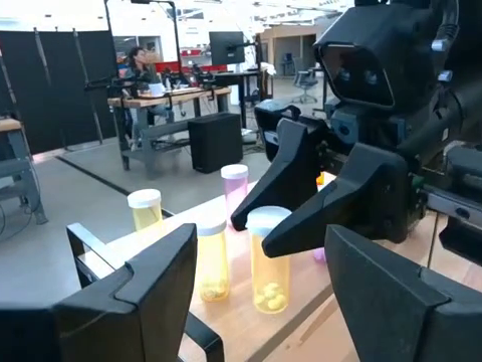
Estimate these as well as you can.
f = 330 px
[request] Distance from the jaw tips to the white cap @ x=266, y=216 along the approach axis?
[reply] I'd say 8.6 centimeters.
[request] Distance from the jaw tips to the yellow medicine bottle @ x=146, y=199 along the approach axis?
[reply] I'd say 14.9 centimeters.
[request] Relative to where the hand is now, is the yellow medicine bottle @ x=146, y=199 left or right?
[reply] Left, I think.
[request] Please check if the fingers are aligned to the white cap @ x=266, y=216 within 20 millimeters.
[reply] No
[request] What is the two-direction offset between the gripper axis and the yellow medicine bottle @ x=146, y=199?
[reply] The gripper should go 8.6 centimeters left and 4.8 centimeters down.
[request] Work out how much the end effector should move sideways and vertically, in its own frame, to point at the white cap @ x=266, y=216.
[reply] Aligning the claw with the white cap @ x=266, y=216 in gripper coordinates takes 0.7 centimeters right and 3.3 centimeters down.
